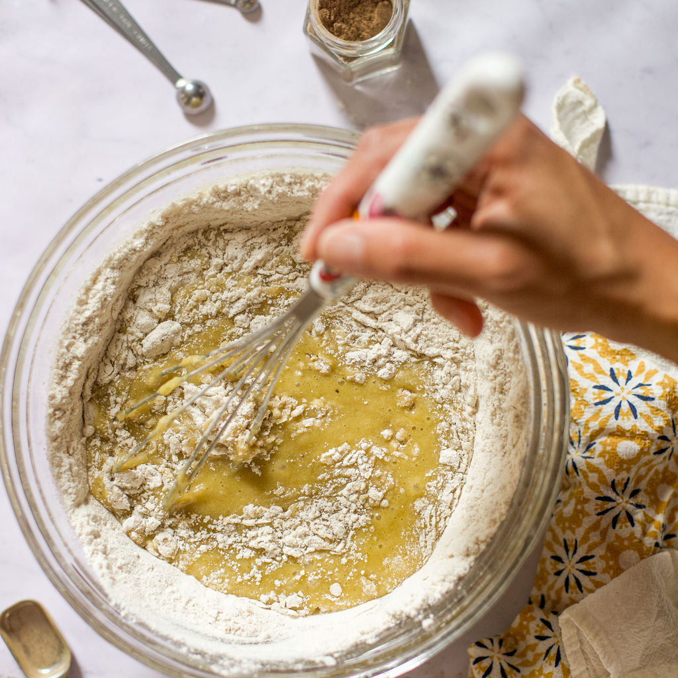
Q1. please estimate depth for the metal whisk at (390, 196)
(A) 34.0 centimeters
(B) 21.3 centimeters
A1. A

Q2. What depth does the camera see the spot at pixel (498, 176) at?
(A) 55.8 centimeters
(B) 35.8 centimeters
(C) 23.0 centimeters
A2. B

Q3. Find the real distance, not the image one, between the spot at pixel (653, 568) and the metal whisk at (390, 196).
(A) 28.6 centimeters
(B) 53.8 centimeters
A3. A

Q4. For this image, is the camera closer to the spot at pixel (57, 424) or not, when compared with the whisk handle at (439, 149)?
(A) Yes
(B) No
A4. B

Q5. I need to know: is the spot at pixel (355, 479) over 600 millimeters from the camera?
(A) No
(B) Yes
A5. A

